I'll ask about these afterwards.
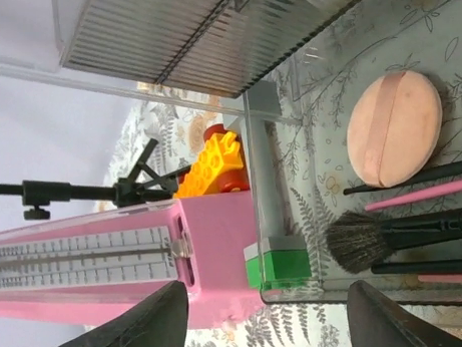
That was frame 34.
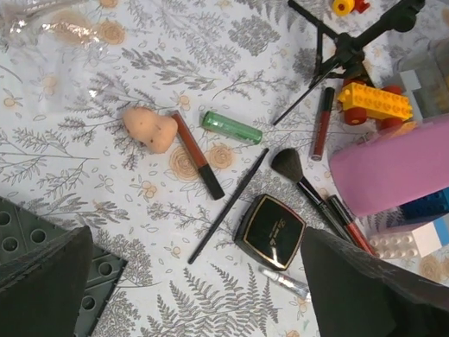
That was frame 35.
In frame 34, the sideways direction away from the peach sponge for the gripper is left.
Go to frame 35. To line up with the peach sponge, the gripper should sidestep left.
